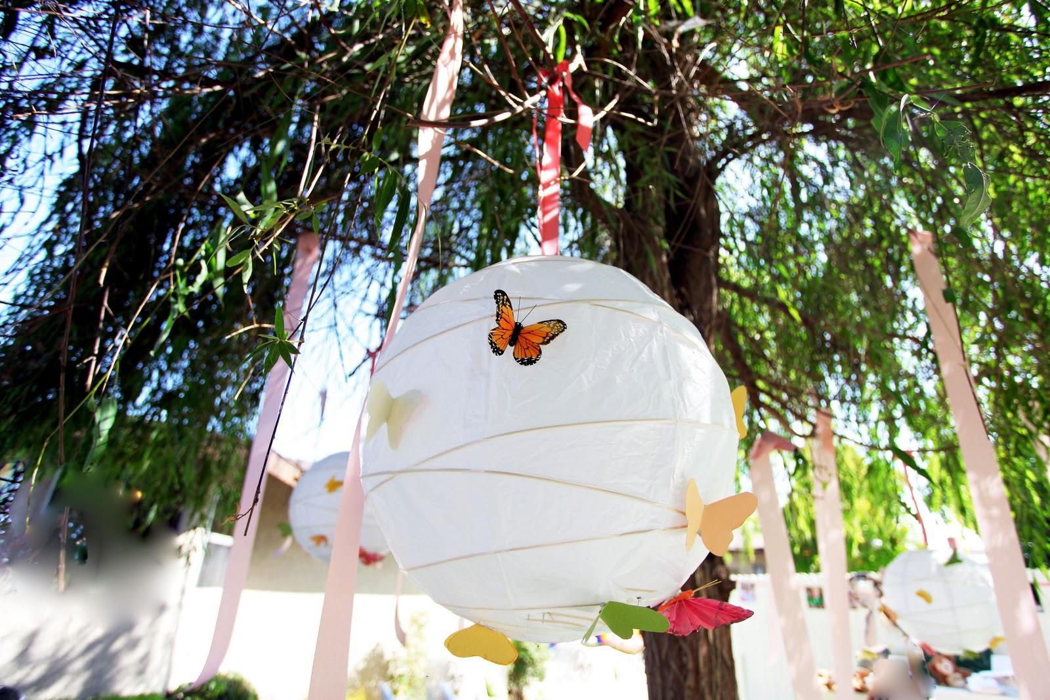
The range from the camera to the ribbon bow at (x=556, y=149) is 1.049 metres.
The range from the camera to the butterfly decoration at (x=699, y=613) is 0.793 metres.
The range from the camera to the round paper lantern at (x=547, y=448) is 0.735 metres.
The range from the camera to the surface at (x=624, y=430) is 0.746 metres.
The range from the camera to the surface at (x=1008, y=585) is 1.317 metres.
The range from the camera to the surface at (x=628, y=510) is 0.741 metres.
